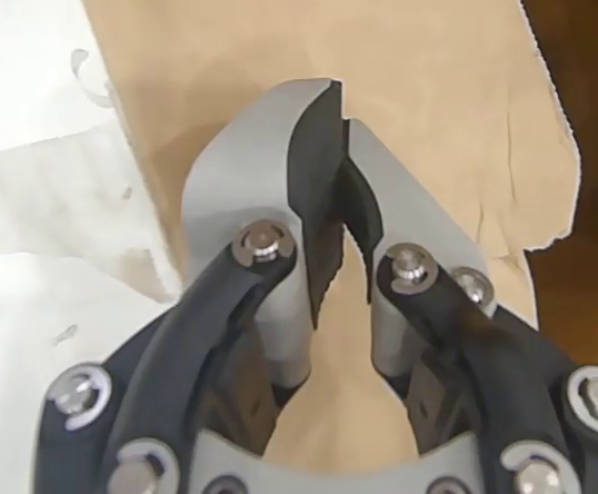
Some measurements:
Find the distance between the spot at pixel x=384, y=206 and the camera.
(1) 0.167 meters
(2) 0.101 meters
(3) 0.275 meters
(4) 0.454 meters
2
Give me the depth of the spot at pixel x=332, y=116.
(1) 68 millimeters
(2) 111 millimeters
2
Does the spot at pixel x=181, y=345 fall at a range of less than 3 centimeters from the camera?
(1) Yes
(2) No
2
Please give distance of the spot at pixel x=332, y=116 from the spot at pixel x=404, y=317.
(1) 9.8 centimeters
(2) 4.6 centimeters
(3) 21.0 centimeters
2
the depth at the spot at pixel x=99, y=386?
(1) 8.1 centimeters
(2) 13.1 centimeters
1
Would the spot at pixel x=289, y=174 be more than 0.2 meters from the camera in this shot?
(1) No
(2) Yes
1
